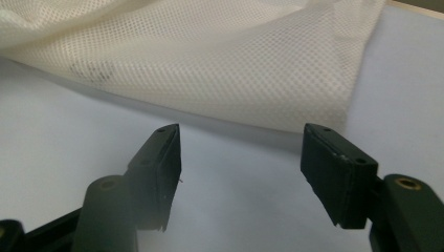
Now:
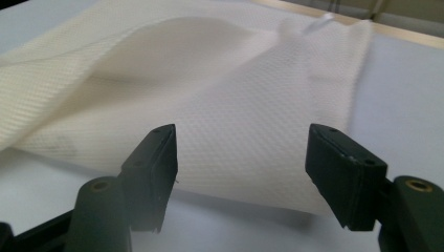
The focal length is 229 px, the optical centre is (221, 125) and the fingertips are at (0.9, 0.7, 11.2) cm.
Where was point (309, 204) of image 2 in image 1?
[322, 119]
